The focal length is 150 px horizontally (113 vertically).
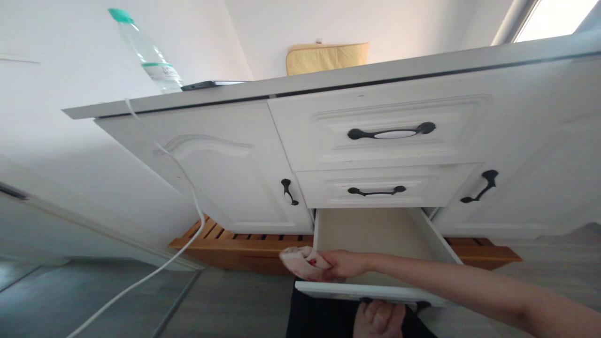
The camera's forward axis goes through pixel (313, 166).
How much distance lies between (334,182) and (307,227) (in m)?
0.361

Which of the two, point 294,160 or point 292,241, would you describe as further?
point 292,241

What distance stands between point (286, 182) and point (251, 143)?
152mm

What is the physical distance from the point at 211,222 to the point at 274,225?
20.51 inches

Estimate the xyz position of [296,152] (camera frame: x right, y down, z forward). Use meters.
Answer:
(-0.036, -0.039, 0.313)

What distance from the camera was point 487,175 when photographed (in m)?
0.326

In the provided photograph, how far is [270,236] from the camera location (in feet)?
2.249

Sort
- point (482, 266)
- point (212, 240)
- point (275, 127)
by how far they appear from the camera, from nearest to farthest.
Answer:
1. point (275, 127)
2. point (482, 266)
3. point (212, 240)

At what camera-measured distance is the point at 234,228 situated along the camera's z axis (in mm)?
664

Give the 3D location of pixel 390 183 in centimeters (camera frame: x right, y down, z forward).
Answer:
(18.9, 5.4, 35.6)

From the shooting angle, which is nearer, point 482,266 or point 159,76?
point 159,76

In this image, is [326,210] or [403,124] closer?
[403,124]

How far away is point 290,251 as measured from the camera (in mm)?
345

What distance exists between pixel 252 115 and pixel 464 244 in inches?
36.97

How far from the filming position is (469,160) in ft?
0.969

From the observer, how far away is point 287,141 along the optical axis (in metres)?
0.293

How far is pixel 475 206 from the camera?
0.424 m

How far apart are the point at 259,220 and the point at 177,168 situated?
0.366 meters

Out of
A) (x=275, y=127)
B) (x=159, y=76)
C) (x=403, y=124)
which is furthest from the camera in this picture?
(x=159, y=76)

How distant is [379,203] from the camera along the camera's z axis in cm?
43.7

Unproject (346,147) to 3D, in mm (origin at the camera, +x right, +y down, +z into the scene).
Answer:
(65, -51, 283)

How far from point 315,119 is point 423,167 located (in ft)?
0.880

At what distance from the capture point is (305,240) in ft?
2.147
